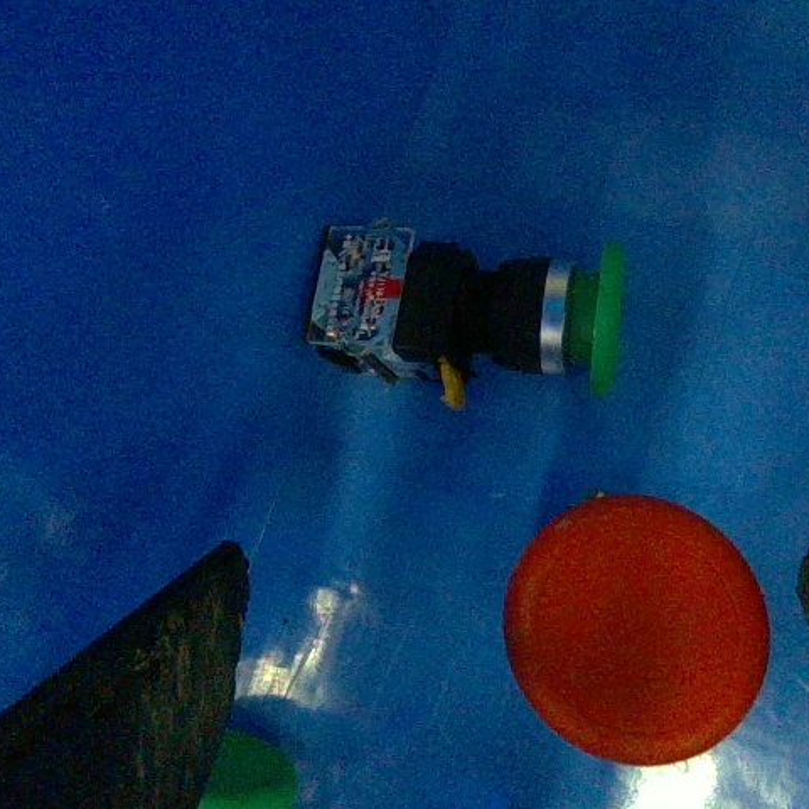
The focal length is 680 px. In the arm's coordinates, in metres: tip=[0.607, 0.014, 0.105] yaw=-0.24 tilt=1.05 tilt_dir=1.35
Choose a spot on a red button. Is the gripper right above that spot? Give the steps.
Red button: pixel (637, 629)
Going straight down, the gripper lands at: (521, 535)
Offset right in the picture ≈ 0.015 m
Offset up in the picture ≈ -0.015 m
Picture right, in the arm's axes = (cos(yaw), sin(yaw)) = (cos(-0.24), sin(-0.24)) = (0.971, -0.238)
Picture up, in the arm's axes = (-sin(yaw), cos(yaw)) = (0.238, 0.971)
Move = offset right × picture right + offset up × picture up = 0.015 × (0.971, -0.238) + (-0.015) × (0.238, 0.971) = (0.011, -0.018) m
Goal = tip + move = (0.607, 0.014) + (0.011, -0.018) = (0.618, -0.004) m
Distance to move = √(0.011² + (-0.018)²) = 0.021 m
Lined up (within 0.02 m)? 0.021 ≥ 0.02, so no
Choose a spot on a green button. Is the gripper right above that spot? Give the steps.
Green button: pixel (471, 314)
Going straight down, the gripper lands at: (521, 535)
Offset right in the picture ≈ -0.006 m
Offset up in the picture ≈ 0.072 m
Picture right, in the arm's axes = (cos(yaw), sin(yaw)) = (cos(-0.24), sin(-0.24)) = (0.971, -0.238)
Picture up, in the arm's axes = (-sin(yaw), cos(yaw)) = (0.238, 0.971)
Move = offset right × picture right + offset up × picture up = -0.006 × (0.971, -0.238) + 0.072 × (0.238, 0.971) = (0.011, 0.071) m
Goal = tip + move = (0.607, 0.014) + (0.011, 0.071) = (0.618, 0.085) m
Distance to move = √(0.011² + 0.071²) = 0.072 m
Lined up (within 0.02 m)? 0.072 ≥ 0.02, so no
